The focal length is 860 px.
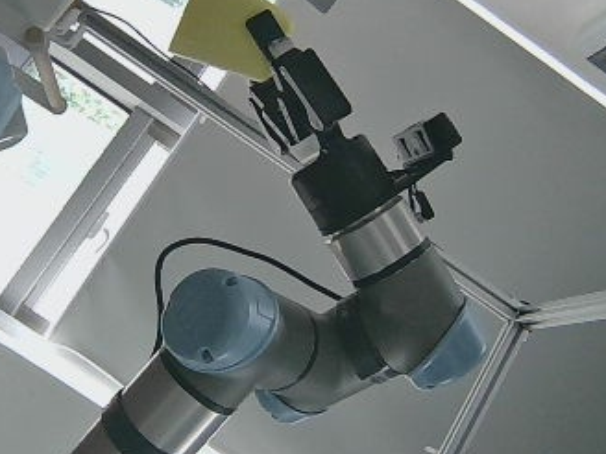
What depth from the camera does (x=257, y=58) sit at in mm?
686

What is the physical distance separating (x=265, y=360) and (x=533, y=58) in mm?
2602

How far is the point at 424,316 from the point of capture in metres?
0.65

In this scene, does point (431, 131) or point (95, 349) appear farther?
point (95, 349)

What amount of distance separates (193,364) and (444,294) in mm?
205

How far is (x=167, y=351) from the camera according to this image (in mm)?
609

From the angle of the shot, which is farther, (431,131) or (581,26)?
(581,26)

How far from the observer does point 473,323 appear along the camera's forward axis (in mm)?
665

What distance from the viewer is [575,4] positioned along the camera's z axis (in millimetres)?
2687

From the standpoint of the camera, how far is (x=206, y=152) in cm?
264.7

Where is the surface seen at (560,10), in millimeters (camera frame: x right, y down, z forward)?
(808, -683, 2750)

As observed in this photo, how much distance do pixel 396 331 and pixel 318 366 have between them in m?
0.06

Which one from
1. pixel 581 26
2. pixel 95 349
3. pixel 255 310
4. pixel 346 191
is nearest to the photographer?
pixel 255 310

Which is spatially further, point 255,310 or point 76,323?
point 76,323

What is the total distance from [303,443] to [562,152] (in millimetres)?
1312

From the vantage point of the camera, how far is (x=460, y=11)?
9.673ft

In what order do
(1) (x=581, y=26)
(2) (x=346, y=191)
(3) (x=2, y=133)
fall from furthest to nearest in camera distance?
(1) (x=581, y=26), (3) (x=2, y=133), (2) (x=346, y=191)

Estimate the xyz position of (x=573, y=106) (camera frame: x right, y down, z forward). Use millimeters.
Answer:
(920, -412, 2983)

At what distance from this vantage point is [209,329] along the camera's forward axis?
0.56 metres

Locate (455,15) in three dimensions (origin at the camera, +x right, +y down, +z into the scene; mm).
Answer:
(514, -716, 2943)

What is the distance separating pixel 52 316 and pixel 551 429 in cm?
161.5

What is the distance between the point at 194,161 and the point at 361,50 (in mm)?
686

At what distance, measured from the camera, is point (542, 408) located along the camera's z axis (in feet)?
9.17
